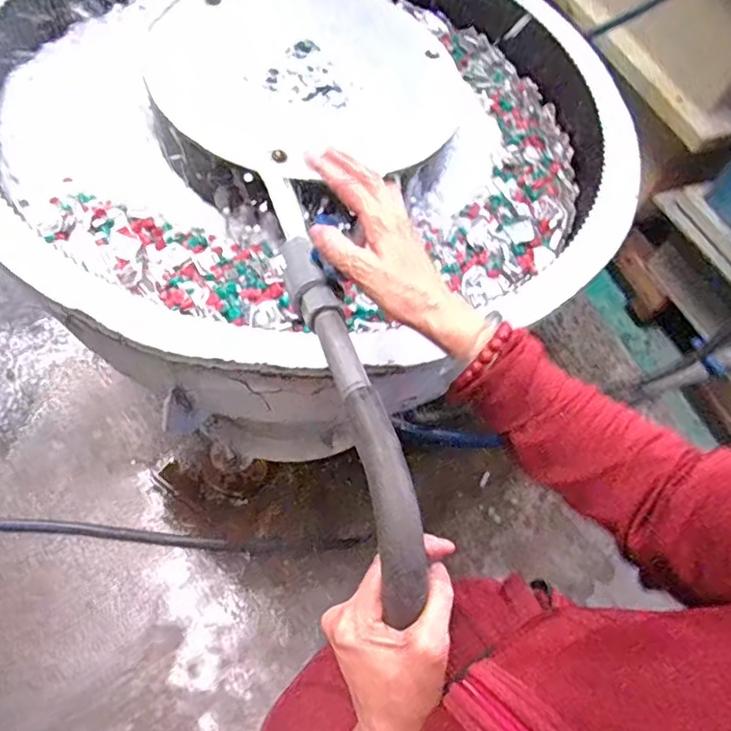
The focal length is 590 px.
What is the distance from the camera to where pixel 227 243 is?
31.61 inches

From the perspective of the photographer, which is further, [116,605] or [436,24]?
[116,605]

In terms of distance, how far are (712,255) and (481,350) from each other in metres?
1.58

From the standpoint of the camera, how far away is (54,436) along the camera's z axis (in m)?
1.44

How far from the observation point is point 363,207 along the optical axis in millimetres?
414

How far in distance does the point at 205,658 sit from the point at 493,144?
115.0cm

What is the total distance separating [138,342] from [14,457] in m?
1.02

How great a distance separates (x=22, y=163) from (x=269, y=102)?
35.8cm

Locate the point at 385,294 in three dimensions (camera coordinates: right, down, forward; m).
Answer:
(0.014, -0.049, 0.402)

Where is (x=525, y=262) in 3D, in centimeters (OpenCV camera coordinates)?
(22.6, -14.6, 83.7)

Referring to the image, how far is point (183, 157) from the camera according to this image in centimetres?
78.5

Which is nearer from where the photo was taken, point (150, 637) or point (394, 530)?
point (394, 530)

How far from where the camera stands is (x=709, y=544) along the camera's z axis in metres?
0.32

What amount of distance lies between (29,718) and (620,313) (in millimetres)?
1979

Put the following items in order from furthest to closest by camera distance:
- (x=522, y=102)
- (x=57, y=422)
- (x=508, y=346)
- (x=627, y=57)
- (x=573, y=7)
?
(x=573, y=7) > (x=627, y=57) > (x=57, y=422) > (x=522, y=102) > (x=508, y=346)

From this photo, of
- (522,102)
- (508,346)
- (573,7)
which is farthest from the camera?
(573,7)

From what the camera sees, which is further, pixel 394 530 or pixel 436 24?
pixel 436 24

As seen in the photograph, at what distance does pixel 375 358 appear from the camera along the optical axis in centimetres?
65.5

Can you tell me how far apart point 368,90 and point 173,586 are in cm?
106.9

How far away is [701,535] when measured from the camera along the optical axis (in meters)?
0.33

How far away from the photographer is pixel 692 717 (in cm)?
21.9

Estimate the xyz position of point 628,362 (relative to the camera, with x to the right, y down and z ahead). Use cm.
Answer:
(76.5, -0.8, 171.8)

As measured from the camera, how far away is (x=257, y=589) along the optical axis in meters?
1.31
